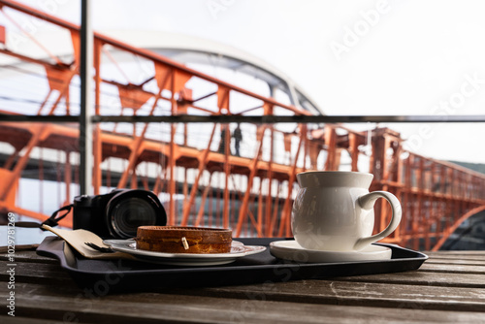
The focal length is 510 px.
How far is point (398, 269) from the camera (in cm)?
55.5
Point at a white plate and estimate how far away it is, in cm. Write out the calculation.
Position in the image: (184, 257)
Opposite edges: (103, 242), (262, 251)
Size in pixels = √((262 − 103)² + (251 − 242)²) = 159 px
Actual size ≈ 14.9 cm
Distance = focal length × actual size / size in pixels = 510 × 14.9 / 159 = 47.8 cm
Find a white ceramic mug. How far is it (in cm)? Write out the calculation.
Position in the image: (339, 210)
Opposite edges: (292, 210), (401, 212)
Size in pixels = √((401 − 292)² + (212 − 210)²) = 109 px
Actual size ≈ 11.6 cm
Distance = focal length × actual size / size in pixels = 510 × 11.6 / 109 = 54.3 cm
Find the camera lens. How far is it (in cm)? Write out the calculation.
Position in the image: (133, 213)
Opposite edges: (107, 219), (162, 208)
Size in pixels = √((162 − 107)² + (219 − 208)²) = 56 px
Actual size ≈ 7.6 cm
Distance = focal length × actual size / size in pixels = 510 × 7.6 / 56 = 69.2 cm
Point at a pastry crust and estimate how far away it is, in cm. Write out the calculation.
Position in the image: (183, 240)
Opposite edges: (136, 238), (231, 241)
Size in pixels = √((231 − 136)² + (241 − 238)²) = 95 px
Actual size ≈ 9.0 cm
Distance = focal length × actual size / size in pixels = 510 × 9.0 / 95 = 48.3 cm
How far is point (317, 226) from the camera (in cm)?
54.3
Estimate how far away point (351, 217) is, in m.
0.538
